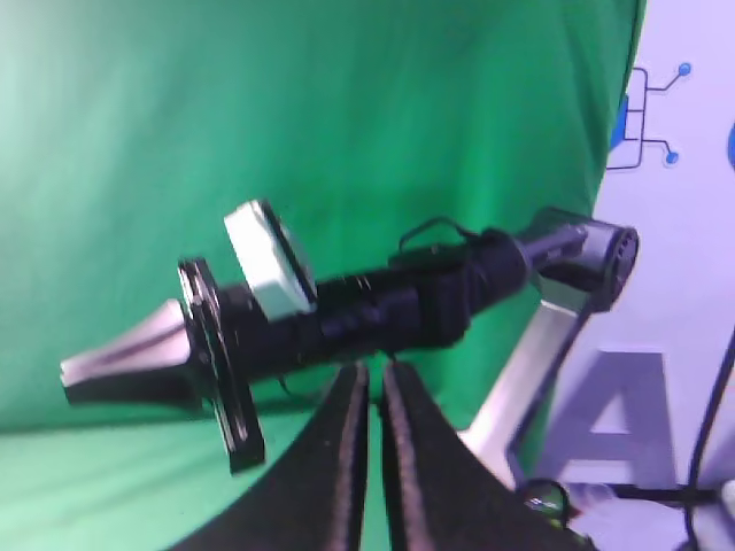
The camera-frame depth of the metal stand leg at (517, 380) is 61.6 centimeters.
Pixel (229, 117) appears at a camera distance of 62.1 centimeters.
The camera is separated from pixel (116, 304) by 70.7 centimeters.
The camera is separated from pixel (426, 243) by 73.3 centimeters.
